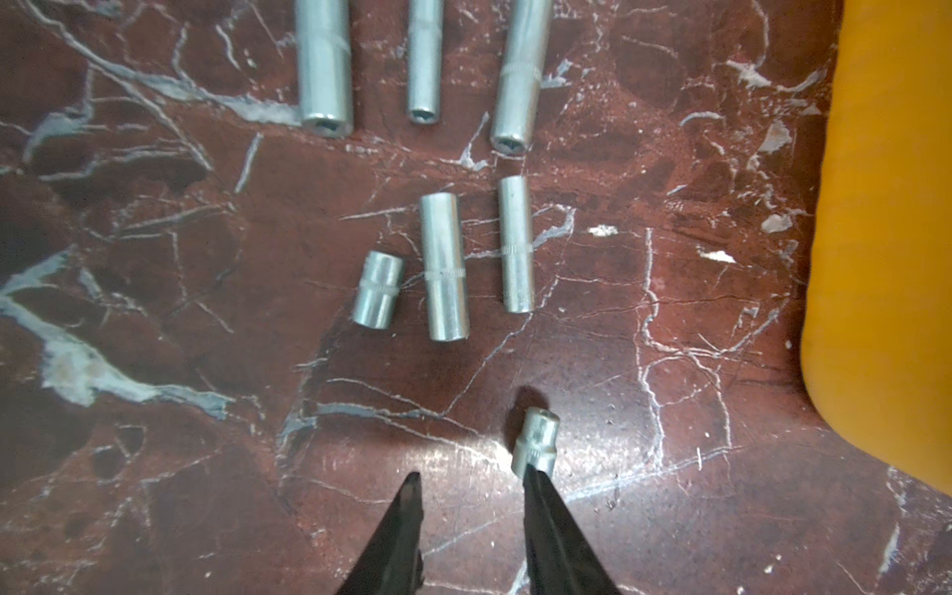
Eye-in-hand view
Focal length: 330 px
At what distance from the camera does the short socket appear (cm)? 12.8 cm
Within 1 cm, is the end effector aimed at the short socket? no
